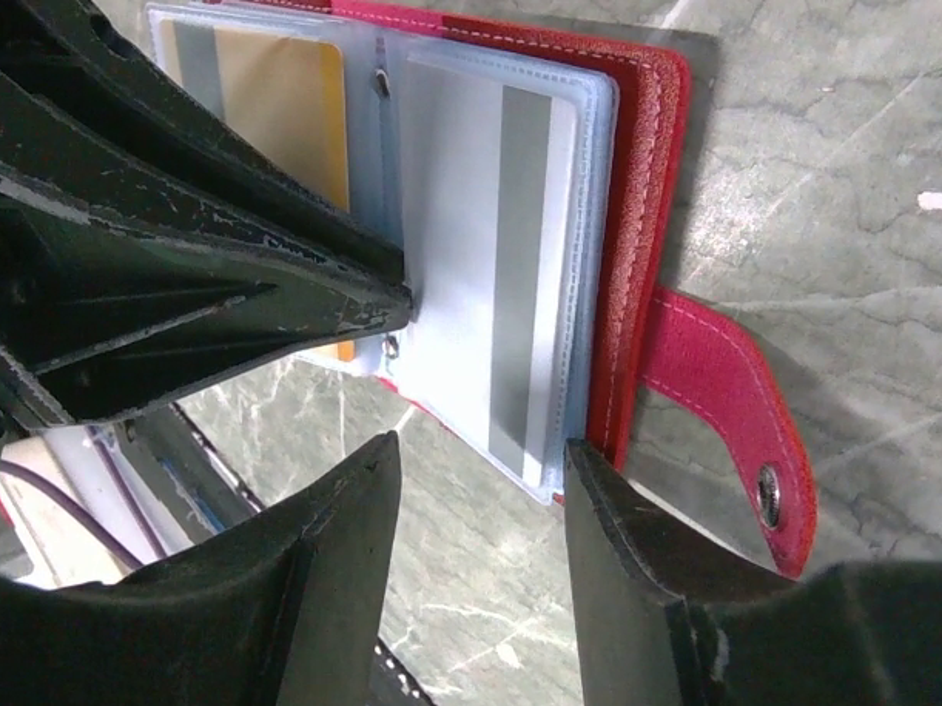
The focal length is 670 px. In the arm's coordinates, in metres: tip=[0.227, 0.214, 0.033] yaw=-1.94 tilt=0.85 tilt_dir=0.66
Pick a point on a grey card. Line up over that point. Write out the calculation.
Grey card: at (486, 261)
Spot straight below the gripper: (510, 432)
Error right in the picture ≈ -0.007 m
Error up in the picture ≈ 0.040 m
Picture right, in the arm's axes = (cos(yaw), sin(yaw)) = (cos(-1.94), sin(-1.94)) = (-0.361, -0.933)
Picture up, in the arm's axes = (-sin(yaw), cos(yaw)) = (0.933, -0.361)
Move = error right × picture right + error up × picture up = -0.007 × (-0.361, -0.933) + 0.040 × (0.933, -0.361) = (0.040, -0.008) m
Target = tip + move = (0.227, 0.214) + (0.040, -0.008) = (0.267, 0.206) m
Distance to move = √(0.040² + (-0.008)²) = 0.041 m
Already lined up (within 0.02 m)? 0.041 ≥ 0.02, so no
